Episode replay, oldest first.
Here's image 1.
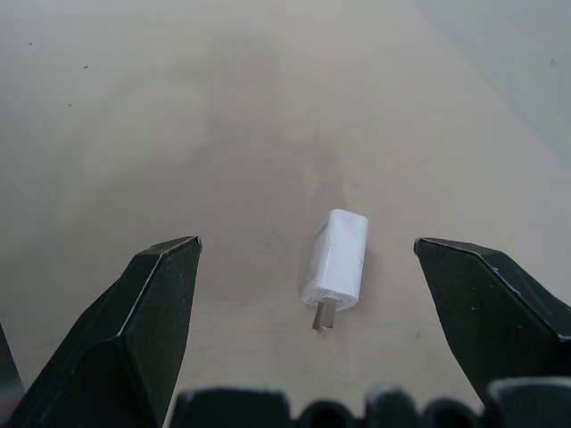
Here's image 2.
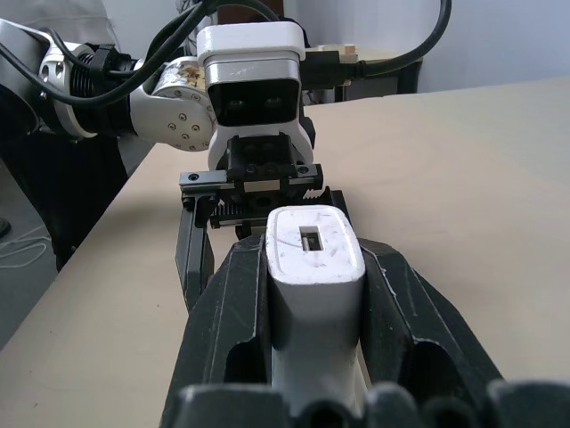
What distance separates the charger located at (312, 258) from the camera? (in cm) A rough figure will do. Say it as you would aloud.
Eight centimetres.

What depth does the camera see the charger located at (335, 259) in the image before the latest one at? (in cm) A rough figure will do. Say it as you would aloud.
Sixteen centimetres.

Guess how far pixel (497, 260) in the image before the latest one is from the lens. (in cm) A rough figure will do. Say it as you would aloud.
Seven centimetres.

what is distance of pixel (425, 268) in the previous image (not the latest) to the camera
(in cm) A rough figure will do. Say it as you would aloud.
Ten centimetres.

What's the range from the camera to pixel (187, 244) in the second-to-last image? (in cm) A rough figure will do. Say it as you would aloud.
Nine centimetres.

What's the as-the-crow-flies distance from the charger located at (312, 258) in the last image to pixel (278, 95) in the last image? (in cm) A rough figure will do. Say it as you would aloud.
Ten centimetres.

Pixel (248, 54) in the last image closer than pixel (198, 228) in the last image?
Yes.

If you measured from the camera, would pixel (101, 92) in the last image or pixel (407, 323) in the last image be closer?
Pixel (407, 323) in the last image.

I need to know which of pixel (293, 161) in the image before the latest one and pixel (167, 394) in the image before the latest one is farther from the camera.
Pixel (293, 161) in the image before the latest one.

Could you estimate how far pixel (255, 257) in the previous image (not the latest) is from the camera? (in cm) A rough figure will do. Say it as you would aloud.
Eighteen centimetres.

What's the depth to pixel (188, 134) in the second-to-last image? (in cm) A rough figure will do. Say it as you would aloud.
Twenty-one centimetres.

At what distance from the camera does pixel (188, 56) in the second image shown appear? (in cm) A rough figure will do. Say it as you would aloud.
Twenty-six centimetres.

